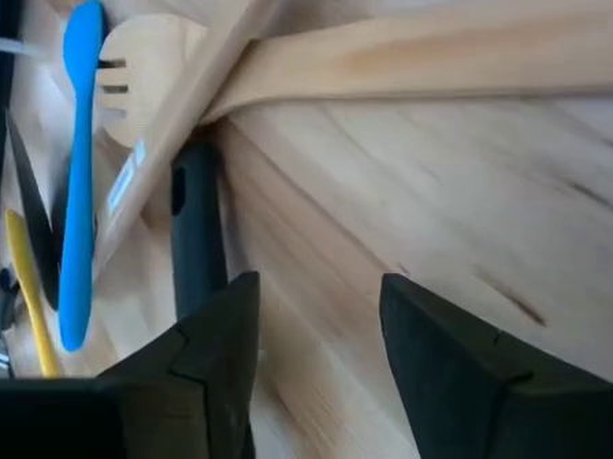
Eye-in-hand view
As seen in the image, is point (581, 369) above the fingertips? no
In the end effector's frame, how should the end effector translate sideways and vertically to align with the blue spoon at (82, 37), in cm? left: 12.1; up: 6.2
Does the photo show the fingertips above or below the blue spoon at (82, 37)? below
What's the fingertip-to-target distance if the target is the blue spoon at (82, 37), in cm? 21.9
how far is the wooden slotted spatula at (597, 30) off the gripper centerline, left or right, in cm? right: 4.5
